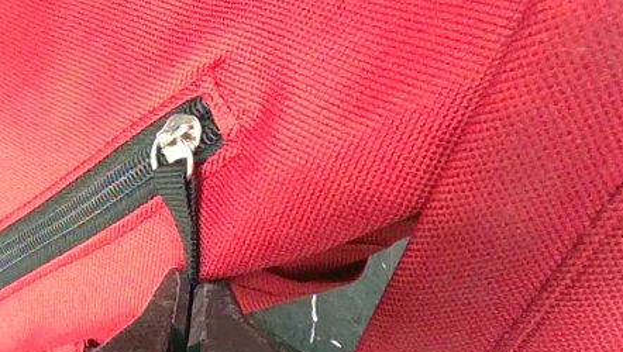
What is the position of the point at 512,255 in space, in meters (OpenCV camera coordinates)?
(0.034, 0.014, 0.108)

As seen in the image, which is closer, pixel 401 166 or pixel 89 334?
pixel 401 166

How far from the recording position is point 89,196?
0.16 m

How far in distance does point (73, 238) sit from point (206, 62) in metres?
0.07

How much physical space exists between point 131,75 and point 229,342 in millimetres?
78

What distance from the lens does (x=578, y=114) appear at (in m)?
0.10

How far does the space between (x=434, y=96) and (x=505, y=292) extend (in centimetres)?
3.6

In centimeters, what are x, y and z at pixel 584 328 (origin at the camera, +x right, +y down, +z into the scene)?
(4.5, 2.6, 10.7)

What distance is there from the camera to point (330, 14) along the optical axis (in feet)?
0.39

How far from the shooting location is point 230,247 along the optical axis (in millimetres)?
132

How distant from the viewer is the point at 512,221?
0.11 metres

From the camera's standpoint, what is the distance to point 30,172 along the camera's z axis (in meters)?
0.17

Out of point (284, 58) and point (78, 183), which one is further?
point (78, 183)

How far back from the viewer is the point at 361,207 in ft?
0.40

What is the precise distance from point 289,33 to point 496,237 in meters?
0.05

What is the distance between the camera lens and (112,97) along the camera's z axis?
147 millimetres

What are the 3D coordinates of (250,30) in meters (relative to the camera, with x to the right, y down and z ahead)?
(-0.013, -0.030, 0.126)

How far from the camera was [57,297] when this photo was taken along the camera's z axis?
17.4cm

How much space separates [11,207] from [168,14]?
0.277 ft

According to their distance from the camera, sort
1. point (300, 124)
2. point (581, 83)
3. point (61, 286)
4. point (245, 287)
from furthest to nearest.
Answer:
point (61, 286) → point (245, 287) → point (300, 124) → point (581, 83)

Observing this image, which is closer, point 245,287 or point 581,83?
point 581,83

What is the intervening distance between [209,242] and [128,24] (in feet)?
0.18

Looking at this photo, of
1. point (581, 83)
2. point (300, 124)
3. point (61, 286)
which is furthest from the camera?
point (61, 286)
